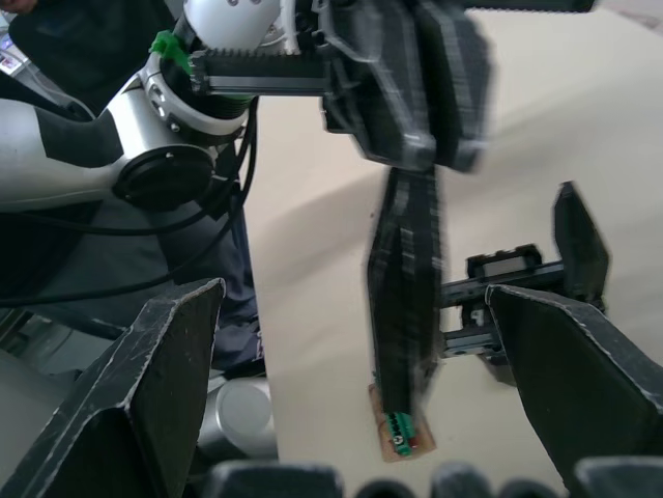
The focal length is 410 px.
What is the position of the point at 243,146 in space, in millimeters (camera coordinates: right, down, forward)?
(-75, -82, 325)

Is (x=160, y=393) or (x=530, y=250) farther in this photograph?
(x=530, y=250)

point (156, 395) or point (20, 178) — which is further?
point (20, 178)

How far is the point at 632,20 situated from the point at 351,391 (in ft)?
1.307

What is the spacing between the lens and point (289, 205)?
402 mm

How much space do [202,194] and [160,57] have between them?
10.4 centimetres

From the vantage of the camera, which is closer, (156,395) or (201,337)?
(156,395)

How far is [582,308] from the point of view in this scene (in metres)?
0.075

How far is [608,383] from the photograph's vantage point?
0.064 m

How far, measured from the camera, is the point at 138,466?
62 millimetres

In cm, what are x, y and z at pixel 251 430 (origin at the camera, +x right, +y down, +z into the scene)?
(-8.0, 16.8, 37.8)

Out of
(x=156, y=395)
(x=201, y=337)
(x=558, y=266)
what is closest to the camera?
(x=156, y=395)

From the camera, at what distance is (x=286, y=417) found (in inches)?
11.13

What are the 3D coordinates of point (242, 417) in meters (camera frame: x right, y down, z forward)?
(-0.090, 0.160, 0.386)

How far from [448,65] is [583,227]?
11.1cm

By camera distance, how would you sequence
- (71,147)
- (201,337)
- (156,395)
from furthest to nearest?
1. (71,147)
2. (201,337)
3. (156,395)

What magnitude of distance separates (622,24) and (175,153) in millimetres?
396

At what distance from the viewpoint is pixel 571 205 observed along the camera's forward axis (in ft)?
0.512

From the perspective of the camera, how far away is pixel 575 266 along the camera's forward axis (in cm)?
16.5

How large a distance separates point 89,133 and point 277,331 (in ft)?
0.637

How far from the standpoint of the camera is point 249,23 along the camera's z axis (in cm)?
21.7

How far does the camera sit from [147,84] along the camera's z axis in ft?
0.828

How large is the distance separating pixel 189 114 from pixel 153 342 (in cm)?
22.4
